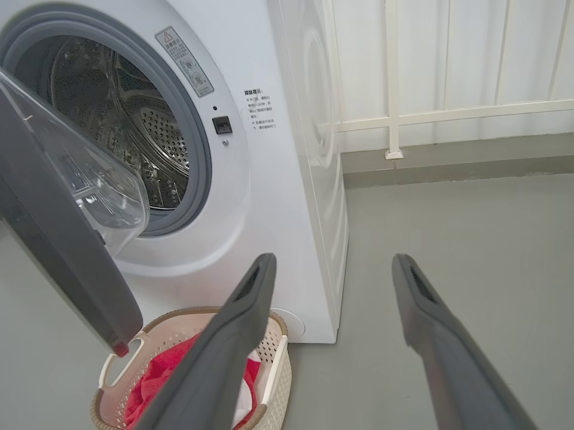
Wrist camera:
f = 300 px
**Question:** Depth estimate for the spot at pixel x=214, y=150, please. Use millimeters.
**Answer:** 458 millimeters.

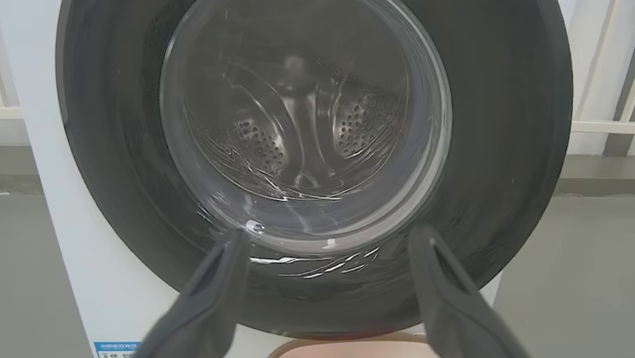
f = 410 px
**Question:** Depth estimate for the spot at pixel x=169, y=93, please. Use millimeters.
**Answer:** 480 millimeters.

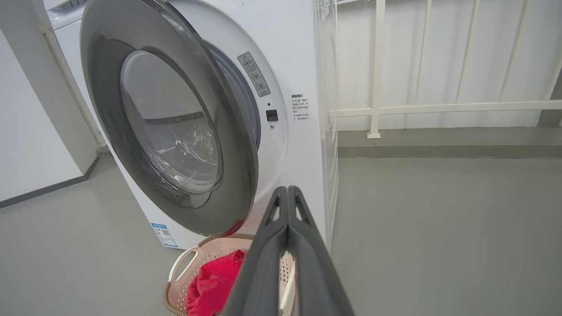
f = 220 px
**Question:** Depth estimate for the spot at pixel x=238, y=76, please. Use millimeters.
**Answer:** 436 millimeters.

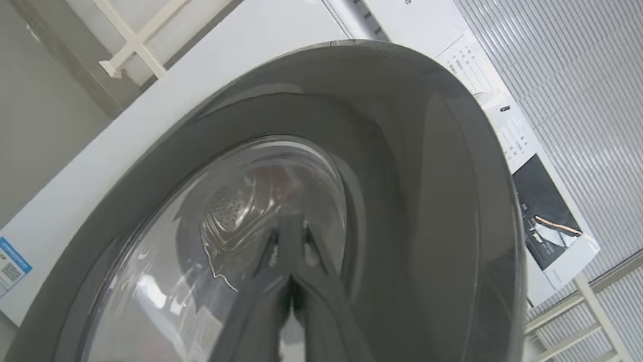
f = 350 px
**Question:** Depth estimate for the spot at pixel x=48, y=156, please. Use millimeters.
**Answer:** 913 millimeters.

